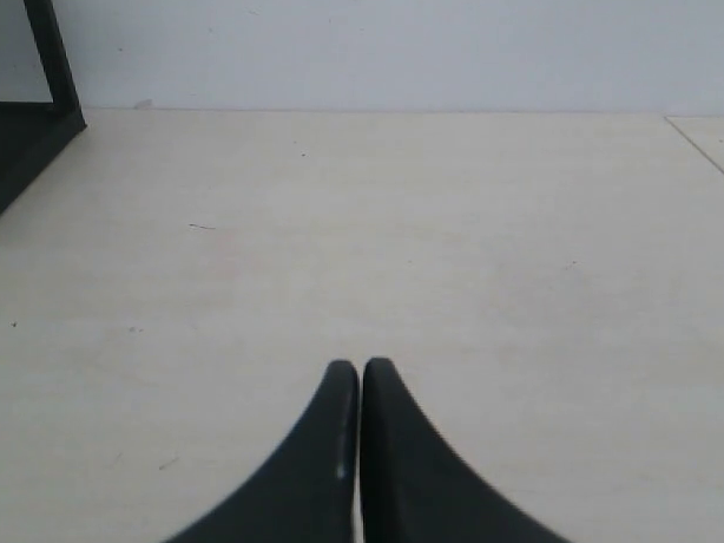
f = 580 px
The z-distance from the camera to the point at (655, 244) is 46.9 cm.
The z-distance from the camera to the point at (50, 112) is 59.3 cm.
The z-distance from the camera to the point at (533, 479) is 30.1 cm.
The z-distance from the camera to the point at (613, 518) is 28.5 cm.
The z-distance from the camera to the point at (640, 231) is 48.3 cm.
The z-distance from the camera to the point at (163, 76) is 63.0 cm.
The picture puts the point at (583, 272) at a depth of 43.8 cm.
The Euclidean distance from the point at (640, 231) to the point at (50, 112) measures 57.4 cm.
